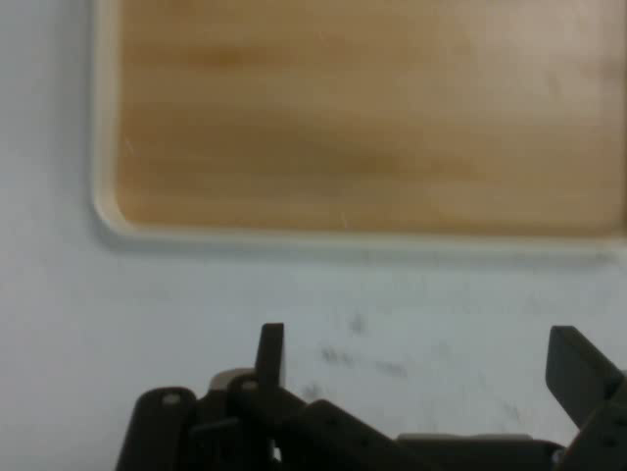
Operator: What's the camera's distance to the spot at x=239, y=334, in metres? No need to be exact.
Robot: 0.34
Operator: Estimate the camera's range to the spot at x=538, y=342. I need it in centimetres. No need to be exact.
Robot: 33
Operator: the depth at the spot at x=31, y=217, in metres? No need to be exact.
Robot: 0.34
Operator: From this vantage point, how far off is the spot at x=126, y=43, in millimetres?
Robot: 340
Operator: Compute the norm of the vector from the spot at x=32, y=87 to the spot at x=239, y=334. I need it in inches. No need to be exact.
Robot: 7
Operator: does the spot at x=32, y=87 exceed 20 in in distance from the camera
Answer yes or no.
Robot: No
